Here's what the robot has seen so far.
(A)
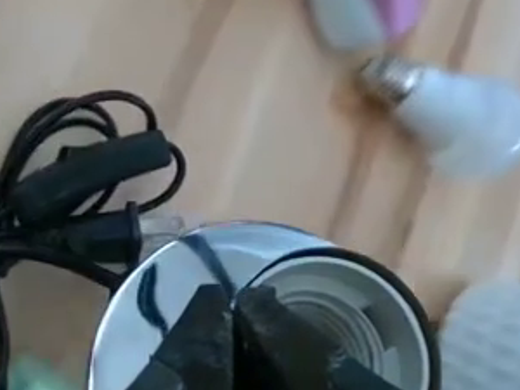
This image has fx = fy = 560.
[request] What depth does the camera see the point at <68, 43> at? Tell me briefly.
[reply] Roughly 23.5 cm.
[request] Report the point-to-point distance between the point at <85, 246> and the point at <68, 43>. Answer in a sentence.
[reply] It's about 9.2 cm.
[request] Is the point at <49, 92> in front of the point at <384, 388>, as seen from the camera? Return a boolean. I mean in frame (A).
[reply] False
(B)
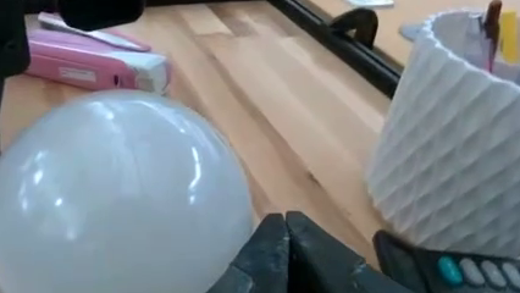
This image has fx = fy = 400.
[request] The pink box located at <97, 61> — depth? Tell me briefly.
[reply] Close to 34.4 cm.
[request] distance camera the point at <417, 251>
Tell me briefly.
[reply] Roughly 21.5 cm.
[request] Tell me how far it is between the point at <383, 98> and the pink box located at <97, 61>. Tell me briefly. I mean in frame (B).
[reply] Roughly 27.3 cm in a straight line.
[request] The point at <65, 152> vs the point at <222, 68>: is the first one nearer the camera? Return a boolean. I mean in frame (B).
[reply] True
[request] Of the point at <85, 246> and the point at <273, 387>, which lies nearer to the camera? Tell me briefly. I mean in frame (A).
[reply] Closer: the point at <273, 387>
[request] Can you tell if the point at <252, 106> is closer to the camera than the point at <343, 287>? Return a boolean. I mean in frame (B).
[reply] False
